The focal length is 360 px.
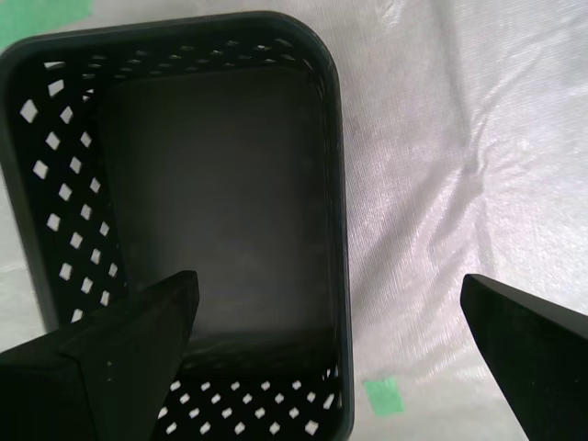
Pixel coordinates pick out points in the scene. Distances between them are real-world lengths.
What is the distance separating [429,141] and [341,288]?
0.301ft

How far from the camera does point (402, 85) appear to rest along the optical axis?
0.177 m

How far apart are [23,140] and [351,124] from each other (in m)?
0.149

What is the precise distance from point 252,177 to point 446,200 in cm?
10.5

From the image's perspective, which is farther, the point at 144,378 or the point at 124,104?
the point at 124,104

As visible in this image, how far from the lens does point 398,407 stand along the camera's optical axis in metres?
0.224

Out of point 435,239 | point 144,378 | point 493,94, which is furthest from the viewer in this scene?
point 435,239

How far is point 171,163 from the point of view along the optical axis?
0.642 ft

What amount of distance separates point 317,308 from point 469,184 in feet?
0.355

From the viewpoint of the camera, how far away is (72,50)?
13.9 cm

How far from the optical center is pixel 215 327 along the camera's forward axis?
219mm

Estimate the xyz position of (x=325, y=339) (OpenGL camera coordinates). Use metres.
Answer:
(0.016, -0.070, -0.214)

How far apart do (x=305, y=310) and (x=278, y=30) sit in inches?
5.79

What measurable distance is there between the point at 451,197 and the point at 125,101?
0.595 feet

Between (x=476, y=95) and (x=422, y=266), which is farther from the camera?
(x=422, y=266)

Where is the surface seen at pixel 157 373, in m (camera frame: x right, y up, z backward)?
(-0.033, -0.035, -0.082)

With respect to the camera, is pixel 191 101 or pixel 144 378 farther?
pixel 191 101

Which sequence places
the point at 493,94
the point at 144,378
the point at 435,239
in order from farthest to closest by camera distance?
the point at 435,239
the point at 493,94
the point at 144,378

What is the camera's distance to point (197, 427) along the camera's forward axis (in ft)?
0.619

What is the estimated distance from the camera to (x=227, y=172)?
0.639 ft

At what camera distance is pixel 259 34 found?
5.27 inches

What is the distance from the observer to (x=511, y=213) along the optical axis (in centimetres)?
18.8

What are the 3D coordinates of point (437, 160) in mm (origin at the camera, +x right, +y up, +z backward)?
(72, 32, -185)
